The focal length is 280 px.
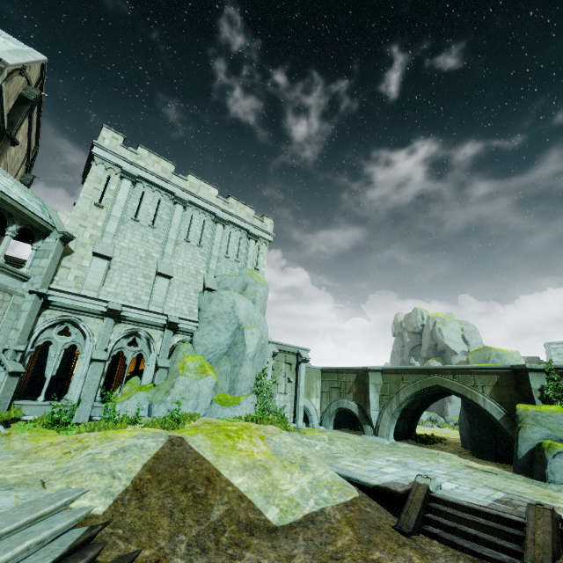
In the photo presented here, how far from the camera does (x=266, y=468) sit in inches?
394

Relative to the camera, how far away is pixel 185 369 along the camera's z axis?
15.7 meters

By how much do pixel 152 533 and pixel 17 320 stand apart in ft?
36.9

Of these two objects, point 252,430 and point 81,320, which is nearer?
point 252,430

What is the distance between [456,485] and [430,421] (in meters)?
32.5

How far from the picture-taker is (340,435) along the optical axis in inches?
782

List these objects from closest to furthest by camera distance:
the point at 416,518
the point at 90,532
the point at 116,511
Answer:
the point at 90,532 < the point at 116,511 < the point at 416,518

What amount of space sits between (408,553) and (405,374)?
13.7m

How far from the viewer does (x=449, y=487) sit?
32.5 ft

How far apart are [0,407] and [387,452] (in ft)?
59.9

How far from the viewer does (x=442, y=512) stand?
8.46 m

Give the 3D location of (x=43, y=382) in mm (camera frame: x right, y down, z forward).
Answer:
(-20657, 8744, 24438)

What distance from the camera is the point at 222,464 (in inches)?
372

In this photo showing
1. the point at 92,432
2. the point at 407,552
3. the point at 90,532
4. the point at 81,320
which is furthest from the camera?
the point at 81,320

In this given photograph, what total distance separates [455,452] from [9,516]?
20363mm

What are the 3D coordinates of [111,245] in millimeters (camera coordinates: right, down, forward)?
(-9684, -2027, 16016)

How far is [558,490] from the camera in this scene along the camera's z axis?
10.5m

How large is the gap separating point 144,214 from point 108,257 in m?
4.14

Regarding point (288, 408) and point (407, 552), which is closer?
point (407, 552)

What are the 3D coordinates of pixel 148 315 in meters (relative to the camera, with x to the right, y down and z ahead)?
(-7.64, 1.94, 16.14)

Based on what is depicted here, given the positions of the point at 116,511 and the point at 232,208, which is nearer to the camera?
the point at 116,511

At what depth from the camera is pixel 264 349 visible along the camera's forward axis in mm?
18672

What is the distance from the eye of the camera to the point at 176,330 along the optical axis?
17188 millimetres
